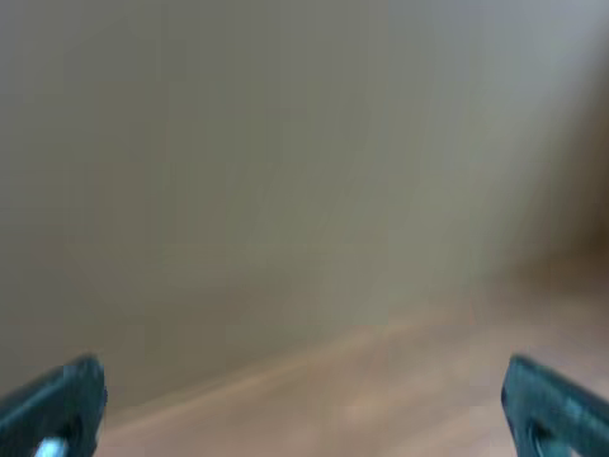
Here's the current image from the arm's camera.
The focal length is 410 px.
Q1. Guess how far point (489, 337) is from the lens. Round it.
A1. Somewhere near 67 centimetres.

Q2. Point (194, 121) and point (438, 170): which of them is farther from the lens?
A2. Farther: point (438, 170)

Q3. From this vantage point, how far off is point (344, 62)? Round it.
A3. Roughly 55 centimetres.

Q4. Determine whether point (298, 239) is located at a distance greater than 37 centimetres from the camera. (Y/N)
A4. Y

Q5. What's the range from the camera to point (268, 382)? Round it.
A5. That's 63 centimetres.

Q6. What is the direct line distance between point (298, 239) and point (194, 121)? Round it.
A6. Close to 23 centimetres.

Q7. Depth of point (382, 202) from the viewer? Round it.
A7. Close to 66 centimetres.

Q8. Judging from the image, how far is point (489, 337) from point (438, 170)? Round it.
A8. About 28 centimetres apart.

